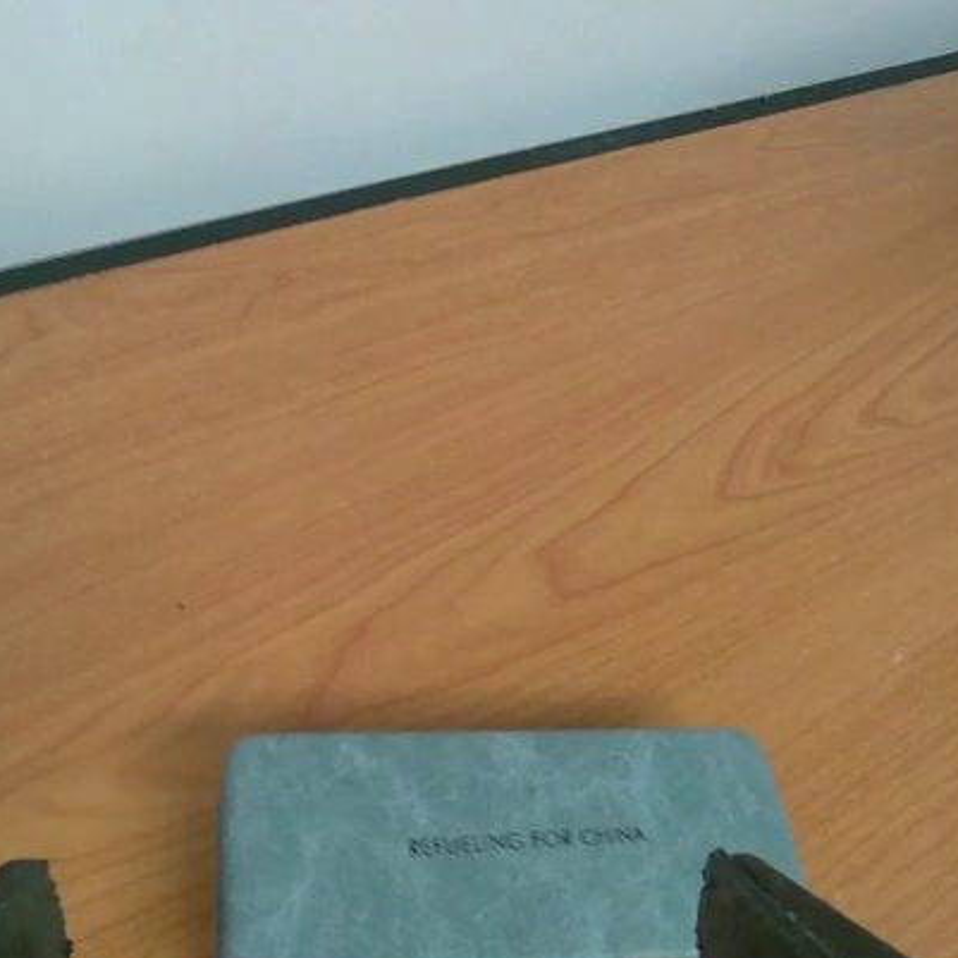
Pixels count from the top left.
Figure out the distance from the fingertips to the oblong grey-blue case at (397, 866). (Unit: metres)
About 0.151 m.
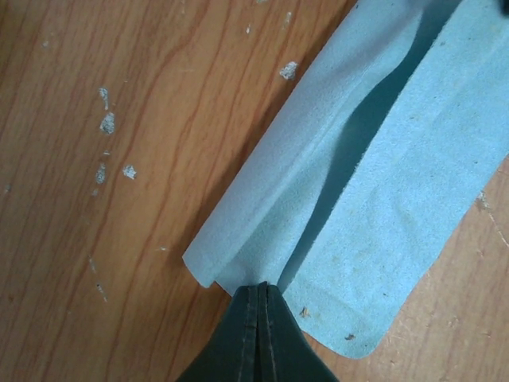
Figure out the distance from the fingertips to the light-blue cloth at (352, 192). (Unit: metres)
About 0.045 m.
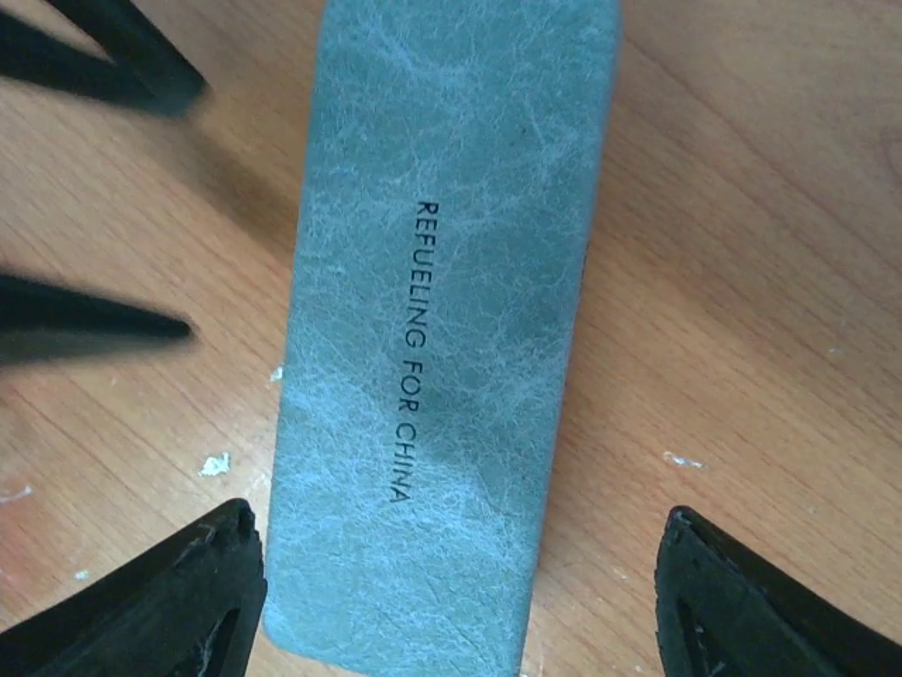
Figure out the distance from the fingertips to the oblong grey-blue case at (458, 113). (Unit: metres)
About 0.080 m.
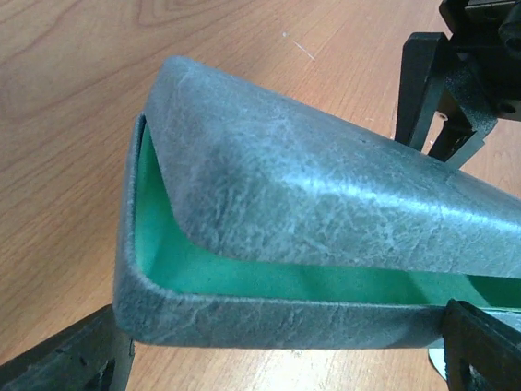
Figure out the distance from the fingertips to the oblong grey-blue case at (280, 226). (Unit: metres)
About 0.047 m.
